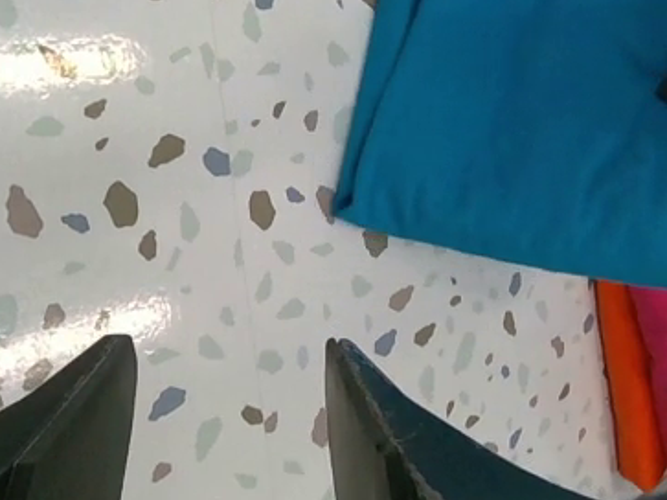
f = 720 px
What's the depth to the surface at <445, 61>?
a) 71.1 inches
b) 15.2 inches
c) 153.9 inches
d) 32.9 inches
b
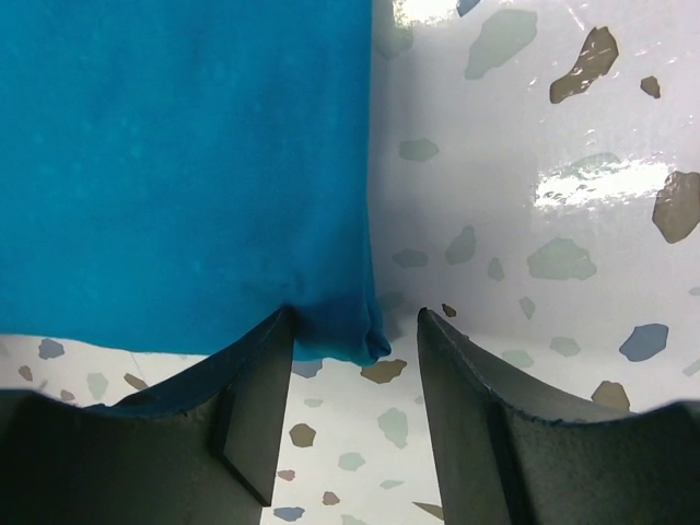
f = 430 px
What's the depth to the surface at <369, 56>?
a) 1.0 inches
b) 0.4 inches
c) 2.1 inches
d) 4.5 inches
d
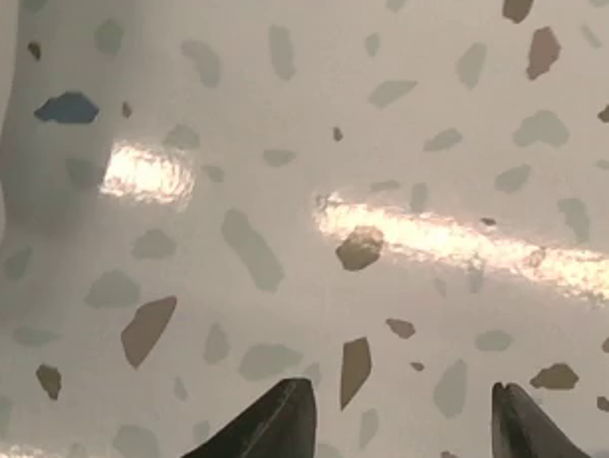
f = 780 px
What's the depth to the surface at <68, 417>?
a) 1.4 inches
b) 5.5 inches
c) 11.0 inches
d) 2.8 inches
c
